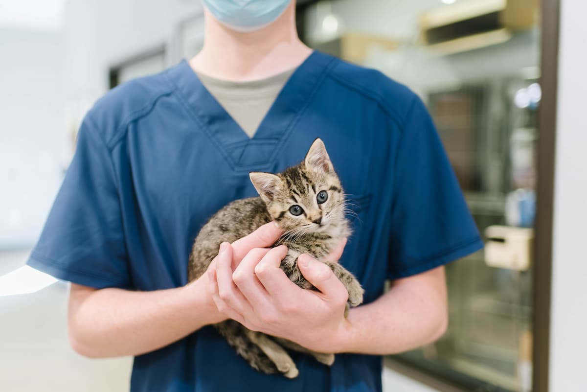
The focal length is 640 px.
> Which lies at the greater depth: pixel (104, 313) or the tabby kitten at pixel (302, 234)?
Pixel (104, 313), it's more distant.
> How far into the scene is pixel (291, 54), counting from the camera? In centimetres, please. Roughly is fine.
Roughly 87 cm.
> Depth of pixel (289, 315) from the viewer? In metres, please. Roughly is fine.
About 0.70 m from the camera.
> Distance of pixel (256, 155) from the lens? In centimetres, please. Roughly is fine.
Roughly 81 cm.
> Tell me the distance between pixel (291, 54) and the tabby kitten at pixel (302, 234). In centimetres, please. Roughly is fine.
About 28 cm, straight-line.
